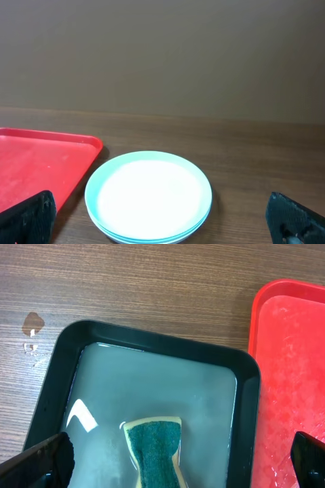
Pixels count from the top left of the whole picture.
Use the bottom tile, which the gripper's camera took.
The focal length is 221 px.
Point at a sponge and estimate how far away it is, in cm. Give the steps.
Position in the image: (155, 451)
Opposite edges: (131, 455), (179, 451)
Span in pixels = √((179 − 131)² + (455 − 451)²) = 48 px
Real span ≈ 4.3 cm
Depth = focal length × real span ÷ span in pixels = 221 × 4.3 ÷ 48 = 19.8 cm
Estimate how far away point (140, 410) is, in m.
0.226
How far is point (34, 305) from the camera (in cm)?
24.4
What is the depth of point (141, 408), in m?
0.226
